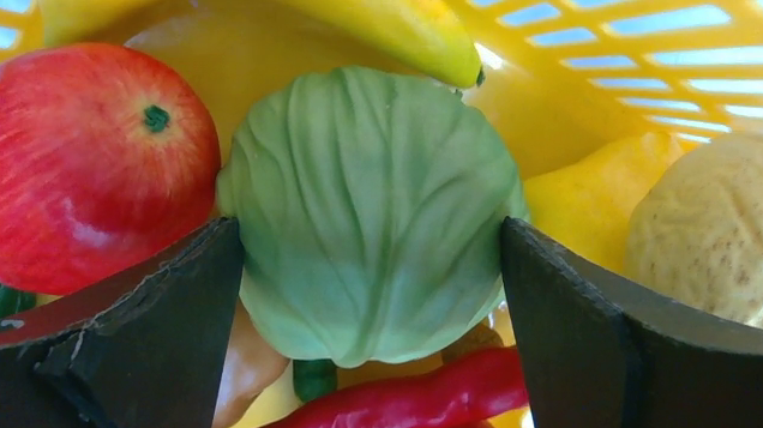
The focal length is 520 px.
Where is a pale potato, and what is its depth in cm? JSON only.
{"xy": [762, 233], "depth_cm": 11.1}
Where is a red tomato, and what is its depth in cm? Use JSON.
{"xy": [67, 161], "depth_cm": 12.8}
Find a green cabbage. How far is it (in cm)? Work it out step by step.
Location: (365, 198)
Endpoints: (340, 68), (409, 358)
Span in pixels = √((409 − 340)² + (358 − 68)²) = 298 px
Physical span ≈ 8.2 cm
Depth = focal length × physical span ÷ span in pixels = 520 × 8.2 ÷ 298 = 14.3 cm
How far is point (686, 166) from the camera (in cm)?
14.0
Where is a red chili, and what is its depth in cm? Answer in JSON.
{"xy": [403, 399], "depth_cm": 19.7}
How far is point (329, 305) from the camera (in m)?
0.135
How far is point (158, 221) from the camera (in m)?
0.143
